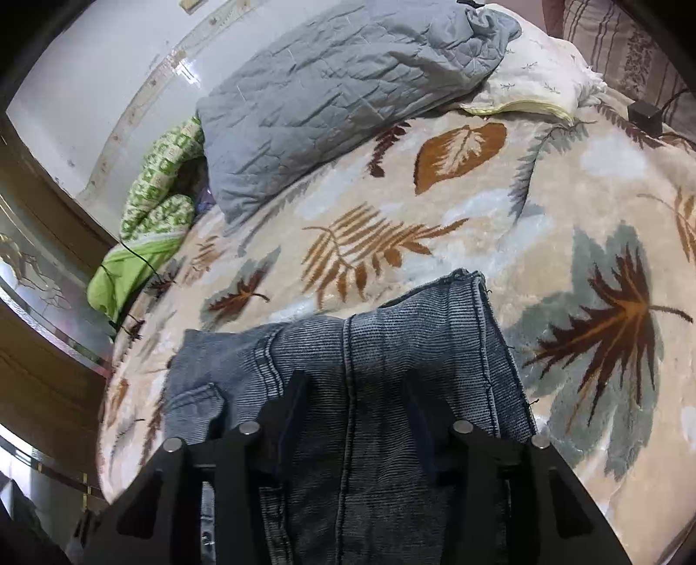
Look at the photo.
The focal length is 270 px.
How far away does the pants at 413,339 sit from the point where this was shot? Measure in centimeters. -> 10.6cm.
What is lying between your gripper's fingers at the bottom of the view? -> It's a dark blue-grey denim garment that looks like a pair of jeans.
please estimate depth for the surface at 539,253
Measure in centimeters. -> 13.3cm.
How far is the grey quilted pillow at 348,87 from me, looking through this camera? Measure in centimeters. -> 29.4cm.
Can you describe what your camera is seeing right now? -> My black gripper is over a dark denim garment on a bed with a beige leaf-patterned cover, with pillows and a green patterned cloth farther back.
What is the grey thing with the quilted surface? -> A pillow
